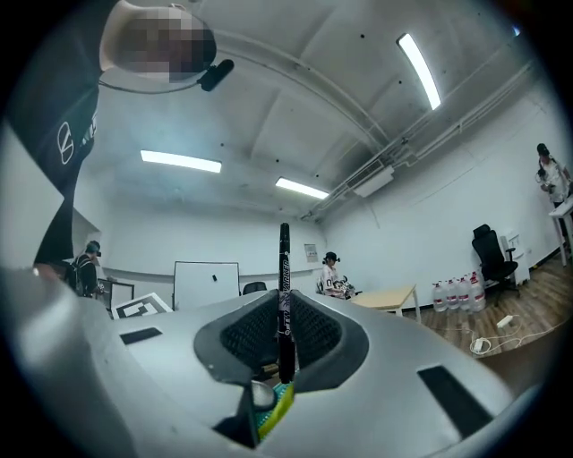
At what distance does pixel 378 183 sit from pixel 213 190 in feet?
12.57

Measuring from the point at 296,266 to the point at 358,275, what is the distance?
1.70 m

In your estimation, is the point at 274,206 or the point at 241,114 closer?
the point at 241,114

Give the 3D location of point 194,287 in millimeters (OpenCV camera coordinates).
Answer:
(-1668, 1128, 2084)

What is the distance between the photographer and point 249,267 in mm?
2936

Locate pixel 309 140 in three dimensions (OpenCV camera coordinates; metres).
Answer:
(0.454, -1.641, 2.323)

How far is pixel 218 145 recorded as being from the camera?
206.5cm

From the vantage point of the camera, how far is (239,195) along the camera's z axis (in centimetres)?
316.4

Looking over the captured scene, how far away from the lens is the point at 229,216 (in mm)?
3180

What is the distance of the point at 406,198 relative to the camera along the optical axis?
7.794ft

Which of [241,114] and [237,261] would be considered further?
[237,261]

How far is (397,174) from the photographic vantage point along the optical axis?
100.41 inches

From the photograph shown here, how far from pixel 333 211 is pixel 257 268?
2947mm

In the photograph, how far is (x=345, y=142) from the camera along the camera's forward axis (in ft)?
7.88

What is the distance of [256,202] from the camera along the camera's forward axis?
3.40 meters

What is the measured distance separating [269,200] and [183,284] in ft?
9.06

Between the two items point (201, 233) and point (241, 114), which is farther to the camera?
point (201, 233)

